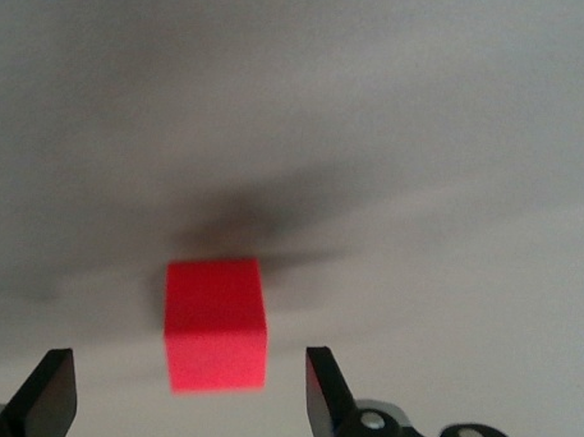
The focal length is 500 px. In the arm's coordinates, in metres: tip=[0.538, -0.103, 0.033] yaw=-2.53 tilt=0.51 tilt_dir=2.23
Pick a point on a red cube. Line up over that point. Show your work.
Red cube: at (215, 323)
Going straight down, the gripper lands at: (190, 358)
Error right in the image ≈ 0.009 m
Error up in the image ≈ 0.011 m
Image right, in the arm's axes = (cos(yaw), sin(yaw)) = (cos(-2.53), sin(-2.53)) = (-0.819, -0.574)
Image up, in the arm's axes = (-sin(yaw), cos(yaw)) = (0.574, -0.819)
Move = error right · image right + error up · image up = 0.009 · (-0.819, -0.574) + 0.011 · (0.574, -0.819) = (-0.001, -0.014) m
New position = tip + move = (0.538, -0.103) + (-0.001, -0.014) = (0.537, -0.117) m
Length of the move = √((-0.001)² + (-0.014)²) = 0.014 m
Lined up before moving (within 0.02 m)? 0.014 < 0.02, so yes
